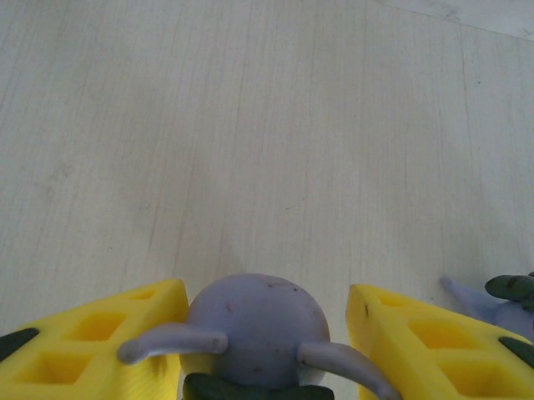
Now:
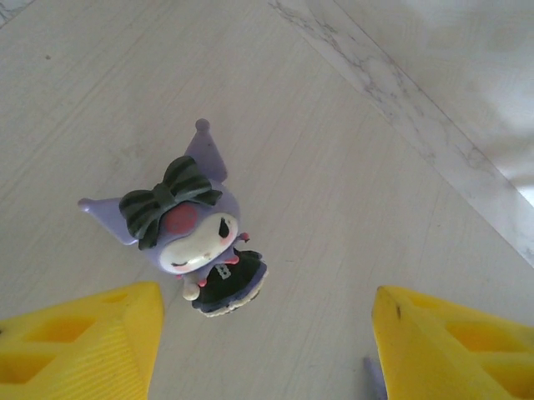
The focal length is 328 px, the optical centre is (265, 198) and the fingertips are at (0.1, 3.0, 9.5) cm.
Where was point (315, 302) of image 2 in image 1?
[345, 240]
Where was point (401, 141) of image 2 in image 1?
[381, 8]
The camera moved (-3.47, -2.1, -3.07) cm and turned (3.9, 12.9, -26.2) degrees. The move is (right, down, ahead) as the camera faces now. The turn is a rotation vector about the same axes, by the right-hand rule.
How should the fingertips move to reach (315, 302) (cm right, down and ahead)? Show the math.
Match in image 1: (345, 240)
Lens distortion: small
Corrected for the turn = (345, 240) rotated by (-3.9, -12.9, 26.2) degrees = (241, 275)
Disparity in x = 241 − 315 = -74 px
Pixels from centre = 241 − 265 = -24 px
Depth = (focal length × move right − pixels from centre × move ahead) / disparity = (328 × (-3.47) − (-24) × (-3.07)) / (-74) = (-1138.16 − 73.68) / (-74) = -1211.84 / (-74) = 16.4 cm
Right of the camera = (x − centre x) × depth / focal length = (315 − 265) × 16.4 / 328 = 2.5 cm
Down from the camera = (y − centre y) × depth / focal length = (302 − 198) × 16.4 / 328 = 5.2 cm
Offset = (right, down, depth) − fingertips = (2.5, 5.2, 16.4) − (0.1, 3.0, 9.5) = (2.4, 2.2, 6.9) cm
Is that point where the fingertips would close? no
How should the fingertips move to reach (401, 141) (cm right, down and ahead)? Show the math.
Match in image 1: (381, 8)
Lens distortion: small
Corrected for the turn = (381, 8) rotated by (-3.9, -12.9, 26.2) degrees = (362, 96)
Disparity in y = 96 − 141 = -45 px
Pixels from centre = 96 − 198 = -102 px
Depth = (focal length × move down − pixels from centre × move ahead) / disparity = (328 × (-2.1) − (-102) × (-3.07)) / (-45) = (-688.8 − 313.14) / (-45) = -1001.94 / (-45) = 22.3 cm
Right of the camera = (x − centre x) × depth / focal length = (401 − 265) × 22.3 / 328 = 9.2 cm
Down from the camera = (y − centre y) × depth / focal length = (141 − 198) × 22.3 / 328 = -3.9 cm
Offset = (right, down, depth) − fingertips = (9.2, -3.9, 22.3) − (0.1, 3.0, 9.5) = (9.1, -6.9, 12.8) cm
Is that point where the fingertips would close? no
